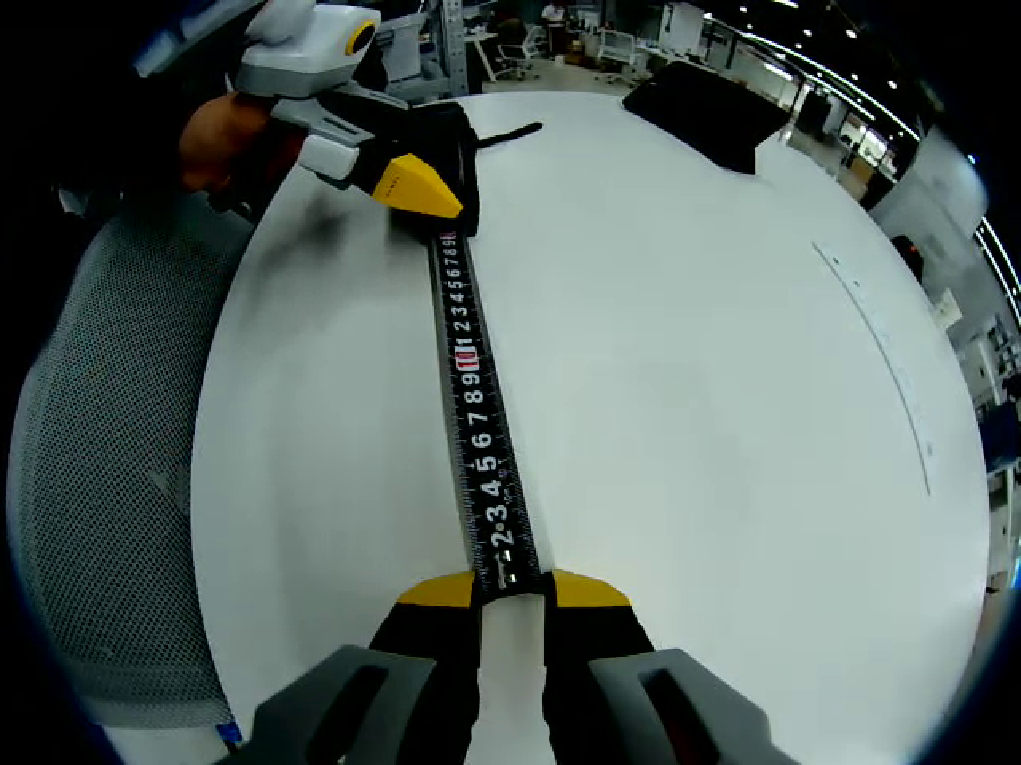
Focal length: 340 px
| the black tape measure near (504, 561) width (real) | 0.02 m |
